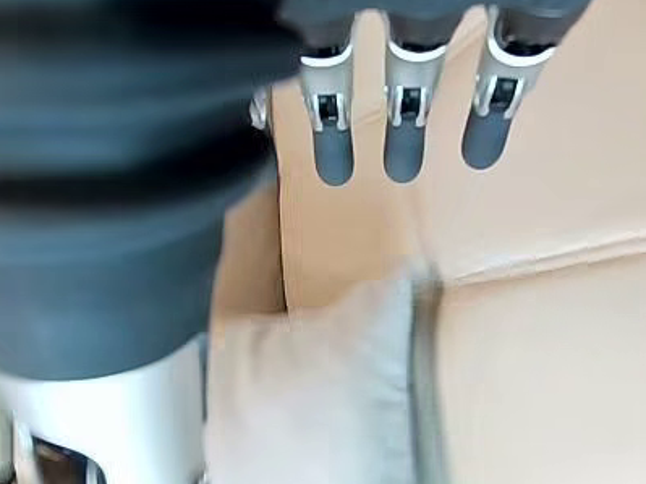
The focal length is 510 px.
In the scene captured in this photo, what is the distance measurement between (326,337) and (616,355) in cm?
21.5

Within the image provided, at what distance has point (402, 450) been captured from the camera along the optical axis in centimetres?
39.9

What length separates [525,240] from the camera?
0.361 meters

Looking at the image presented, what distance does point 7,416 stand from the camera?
2.065ft

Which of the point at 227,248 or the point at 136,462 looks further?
the point at 227,248

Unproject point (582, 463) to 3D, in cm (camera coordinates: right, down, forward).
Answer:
(16.4, 14.0, 31.9)

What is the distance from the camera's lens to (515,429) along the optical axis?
1.176ft

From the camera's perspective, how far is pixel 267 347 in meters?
0.454

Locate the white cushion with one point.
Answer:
[321,481]

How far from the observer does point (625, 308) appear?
0.304 meters

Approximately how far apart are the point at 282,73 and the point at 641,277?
304 millimetres

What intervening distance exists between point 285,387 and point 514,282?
7.96 inches

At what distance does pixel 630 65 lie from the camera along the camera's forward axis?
313mm

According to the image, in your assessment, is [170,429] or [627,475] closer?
[170,429]

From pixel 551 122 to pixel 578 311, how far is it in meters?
0.126

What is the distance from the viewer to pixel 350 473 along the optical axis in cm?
38.6

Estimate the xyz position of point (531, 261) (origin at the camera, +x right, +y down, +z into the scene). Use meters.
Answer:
(0.144, 0.014, 0.354)

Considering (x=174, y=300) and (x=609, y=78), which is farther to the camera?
(x=609, y=78)
